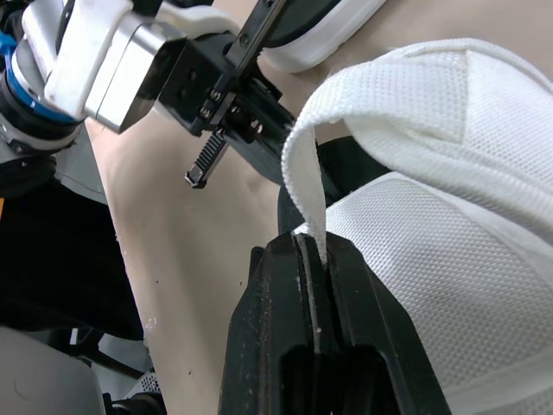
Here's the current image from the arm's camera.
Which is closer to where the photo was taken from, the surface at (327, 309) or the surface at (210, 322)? The surface at (327, 309)
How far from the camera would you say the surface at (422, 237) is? 11.2 cm
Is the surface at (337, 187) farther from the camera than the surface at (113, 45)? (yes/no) Yes
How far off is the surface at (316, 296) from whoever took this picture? 6.5 cm
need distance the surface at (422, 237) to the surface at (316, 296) 6.2 cm
